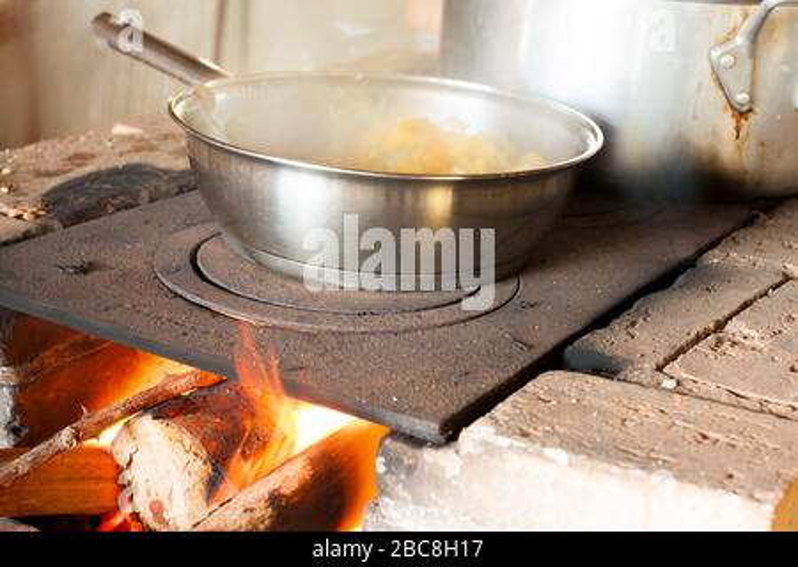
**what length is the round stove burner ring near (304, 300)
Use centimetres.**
I'd guess 20.9 centimetres.

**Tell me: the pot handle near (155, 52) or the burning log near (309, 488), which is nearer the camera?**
The closer one is the burning log.

